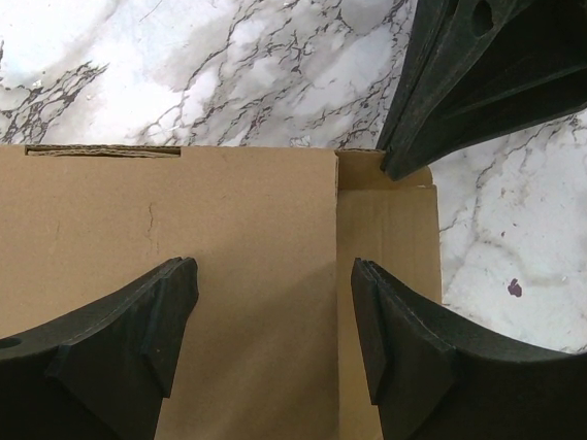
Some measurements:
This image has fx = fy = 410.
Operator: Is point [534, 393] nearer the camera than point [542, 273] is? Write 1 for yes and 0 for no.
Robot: 1
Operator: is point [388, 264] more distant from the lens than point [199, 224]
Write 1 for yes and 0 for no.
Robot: 1
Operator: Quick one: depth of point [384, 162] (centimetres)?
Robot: Roughly 17.8 centimeters
